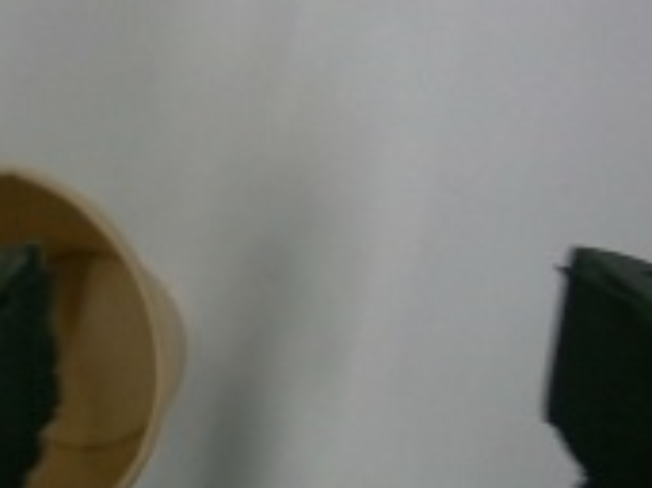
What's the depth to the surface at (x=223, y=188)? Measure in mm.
That's 228 millimeters.
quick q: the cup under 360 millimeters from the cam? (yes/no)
Yes.
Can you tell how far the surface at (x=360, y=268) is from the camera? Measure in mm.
Roughly 227 millimeters.
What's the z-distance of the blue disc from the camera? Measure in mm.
I don't see a blue disc.
